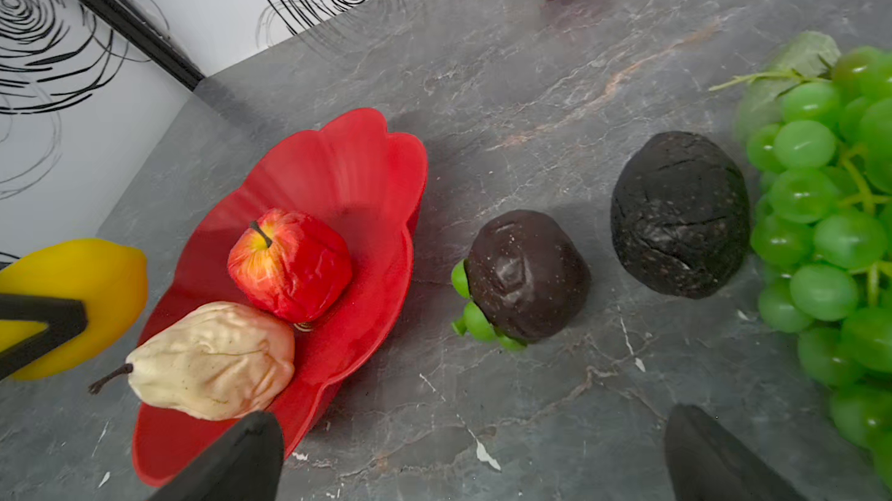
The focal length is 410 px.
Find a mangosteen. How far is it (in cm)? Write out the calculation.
Location: (523, 273)
Edges: (502, 343), (542, 212)
Apparent size = √((542 - 502)² + (343 - 212)²) = 137 px
Actual size ≈ 6.3 cm
Depth = focal length × actual size / apparent size = 410 × 6.3 / 137 = 18.9 cm
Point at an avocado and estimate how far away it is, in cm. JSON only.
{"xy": [679, 212], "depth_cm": 16.5}
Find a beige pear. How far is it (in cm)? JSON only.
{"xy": [216, 368], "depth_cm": 23.8}
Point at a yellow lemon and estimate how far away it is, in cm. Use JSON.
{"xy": [93, 277], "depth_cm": 23.1}
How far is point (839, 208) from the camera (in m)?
0.14
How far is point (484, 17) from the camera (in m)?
0.42
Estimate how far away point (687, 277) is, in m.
0.17
